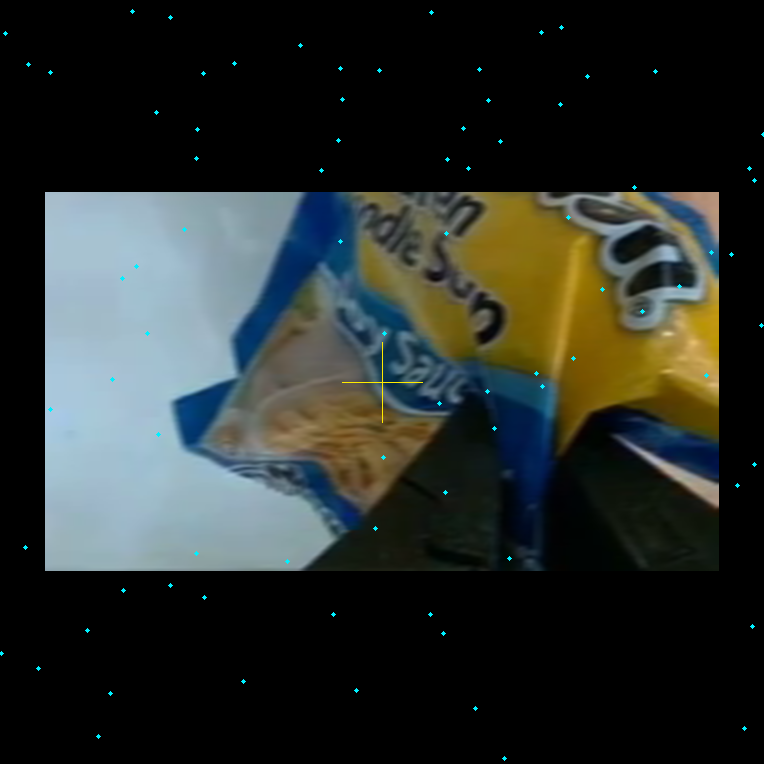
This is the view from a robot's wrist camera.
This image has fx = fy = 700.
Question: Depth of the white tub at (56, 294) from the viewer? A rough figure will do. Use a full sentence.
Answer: The white tub at (56, 294) has a depth from the camera of 22 cm.

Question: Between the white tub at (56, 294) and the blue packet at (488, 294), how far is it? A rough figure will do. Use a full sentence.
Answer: A string stretched from the blue packet at (488, 294) to the white tub at (56, 294) would measure 16 cm.

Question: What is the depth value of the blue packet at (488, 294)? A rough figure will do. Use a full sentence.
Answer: The estimated depth of the blue packet at (488, 294) from the camera is 10 cm.

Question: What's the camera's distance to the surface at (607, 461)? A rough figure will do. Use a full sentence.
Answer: In camera coordinates, the surface at (607, 461) has a depth of 8 cm.

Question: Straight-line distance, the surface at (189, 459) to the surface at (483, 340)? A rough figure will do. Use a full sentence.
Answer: As the crow flies, the surface at (189, 459) to the surface at (483, 340) is 17 cm.

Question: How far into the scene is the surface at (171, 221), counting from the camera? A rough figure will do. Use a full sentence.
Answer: As far as I can tell, the surface at (171, 221) is 21 cm from the camera.

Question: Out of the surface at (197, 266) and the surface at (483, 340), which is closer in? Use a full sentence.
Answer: Looking at the surface at (197, 266) and the surface at (483, 340), what sits nearer the lens is the surface at (483, 340).

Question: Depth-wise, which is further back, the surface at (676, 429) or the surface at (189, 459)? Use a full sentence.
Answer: From the camera's viewpoint, the farther of the surface at (676, 429) and the surface at (189, 459) is the surface at (189, 459).

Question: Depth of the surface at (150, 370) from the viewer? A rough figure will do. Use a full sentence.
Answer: The camera sees the surface at (150, 370) at a depth of 23 cm.

